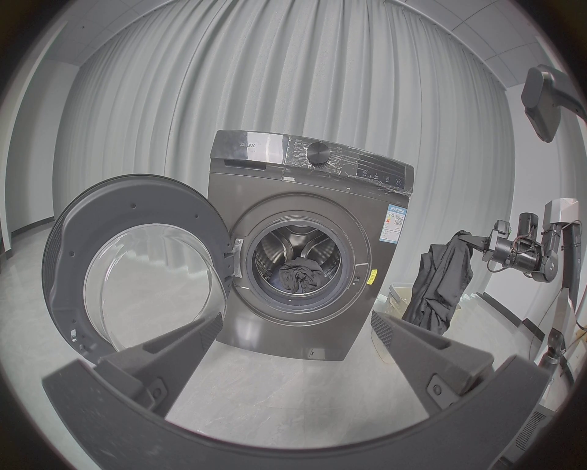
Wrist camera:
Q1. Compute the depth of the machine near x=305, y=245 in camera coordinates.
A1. The photo places the machine near x=305, y=245 at a depth of 0.751 m.

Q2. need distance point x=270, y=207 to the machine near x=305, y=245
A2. A string stretched from point x=270, y=207 to the machine near x=305, y=245 would measure 0.356 m.

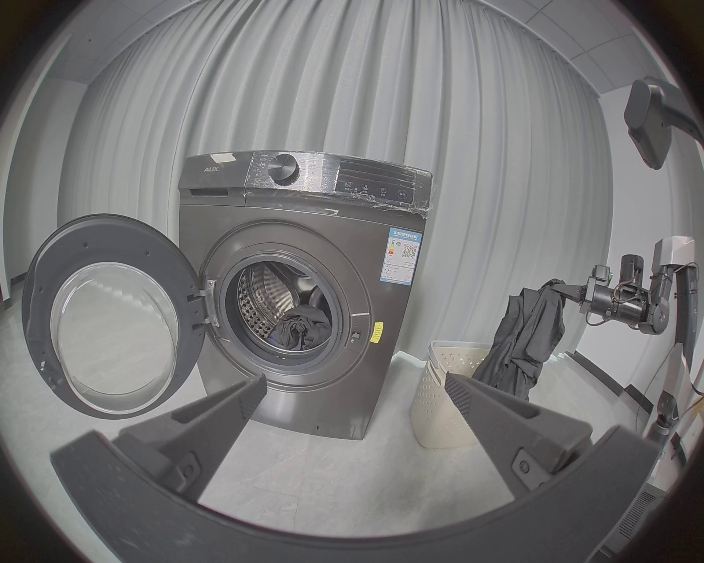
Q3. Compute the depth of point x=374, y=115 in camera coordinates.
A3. The photo places point x=374, y=115 at a depth of 0.760 m.

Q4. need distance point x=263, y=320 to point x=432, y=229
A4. A string stretched from point x=263, y=320 to point x=432, y=229 would measure 0.897 m.

